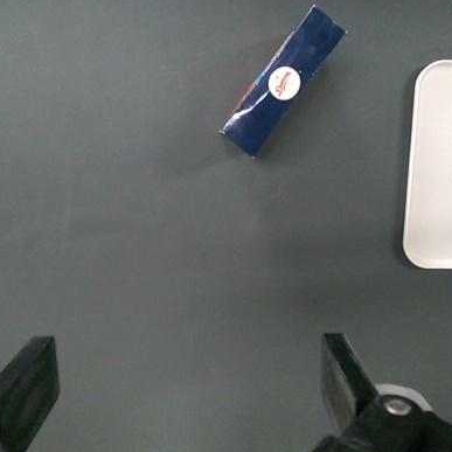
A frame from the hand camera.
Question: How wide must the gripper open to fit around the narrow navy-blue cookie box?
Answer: about 41 millimeters

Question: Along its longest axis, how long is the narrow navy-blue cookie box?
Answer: about 149 millimeters

